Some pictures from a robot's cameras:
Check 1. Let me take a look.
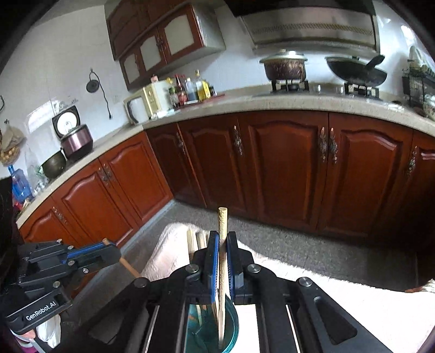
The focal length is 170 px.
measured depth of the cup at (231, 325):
15.6 centimeters
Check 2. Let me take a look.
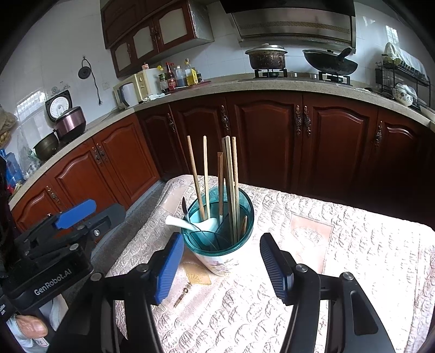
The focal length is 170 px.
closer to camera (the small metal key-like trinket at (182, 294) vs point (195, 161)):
the small metal key-like trinket at (182, 294)
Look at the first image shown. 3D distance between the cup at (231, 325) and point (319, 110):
66.6 centimeters
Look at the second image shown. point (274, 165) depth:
92.1 centimeters
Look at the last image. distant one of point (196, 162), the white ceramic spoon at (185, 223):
point (196, 162)
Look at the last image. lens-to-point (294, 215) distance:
33.7 centimeters
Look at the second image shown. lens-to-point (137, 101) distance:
117.2 centimeters
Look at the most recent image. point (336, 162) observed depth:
71.2 centimeters
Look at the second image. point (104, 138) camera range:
93.0 centimeters
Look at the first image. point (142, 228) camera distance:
126.0 centimeters
